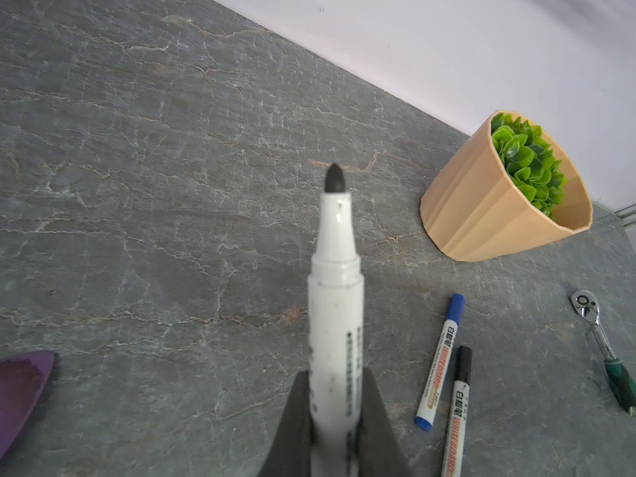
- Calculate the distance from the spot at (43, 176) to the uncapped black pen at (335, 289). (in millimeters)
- ~276 mm
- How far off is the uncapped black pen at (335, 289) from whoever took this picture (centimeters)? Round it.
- That's 6 cm.
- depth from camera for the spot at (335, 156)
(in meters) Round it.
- Close to 0.34 m.
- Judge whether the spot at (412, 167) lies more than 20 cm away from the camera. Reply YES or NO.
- YES
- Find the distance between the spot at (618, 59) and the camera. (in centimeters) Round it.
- I'd say 37 cm.
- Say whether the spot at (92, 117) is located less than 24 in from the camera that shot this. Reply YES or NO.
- YES
